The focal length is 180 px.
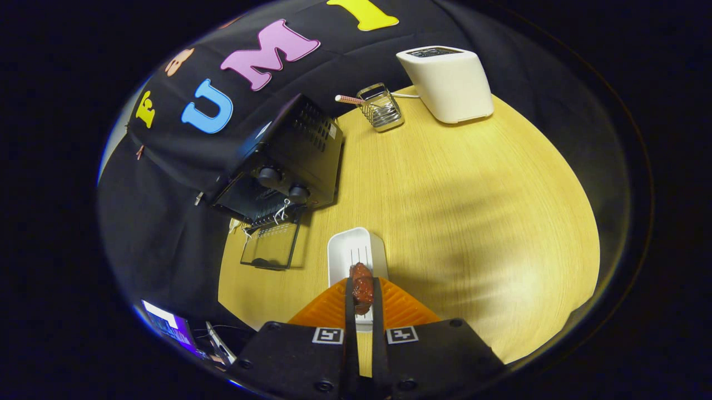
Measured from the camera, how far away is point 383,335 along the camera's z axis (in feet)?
0.20

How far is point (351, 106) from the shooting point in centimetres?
62.0

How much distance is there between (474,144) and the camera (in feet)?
0.80

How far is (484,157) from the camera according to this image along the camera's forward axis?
0.729 ft

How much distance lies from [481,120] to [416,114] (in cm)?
17.2

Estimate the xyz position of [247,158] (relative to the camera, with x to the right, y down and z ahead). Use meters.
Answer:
(-0.170, -0.085, 0.226)

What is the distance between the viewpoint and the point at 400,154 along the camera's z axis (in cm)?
33.2

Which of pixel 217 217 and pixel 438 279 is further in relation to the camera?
pixel 217 217

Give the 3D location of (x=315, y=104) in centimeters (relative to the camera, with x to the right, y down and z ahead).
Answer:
(-11.2, -28.5, 36.2)

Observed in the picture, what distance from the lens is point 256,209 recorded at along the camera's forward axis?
1.617 ft

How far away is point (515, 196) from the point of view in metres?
0.17

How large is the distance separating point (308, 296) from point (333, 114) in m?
0.72

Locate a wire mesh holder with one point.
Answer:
(380, 108)

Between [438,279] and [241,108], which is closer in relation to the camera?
[438,279]

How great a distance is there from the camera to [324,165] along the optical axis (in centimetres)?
33.6

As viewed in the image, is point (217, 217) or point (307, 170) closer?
point (307, 170)

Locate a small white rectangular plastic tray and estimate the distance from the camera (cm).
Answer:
(356, 250), 25.0 cm

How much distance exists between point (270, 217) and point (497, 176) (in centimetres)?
45.2

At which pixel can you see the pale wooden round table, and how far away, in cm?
(473, 211), 19.8 cm

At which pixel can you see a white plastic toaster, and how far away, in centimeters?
(448,83), 18.5 centimeters

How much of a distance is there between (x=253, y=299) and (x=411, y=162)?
0.54 meters
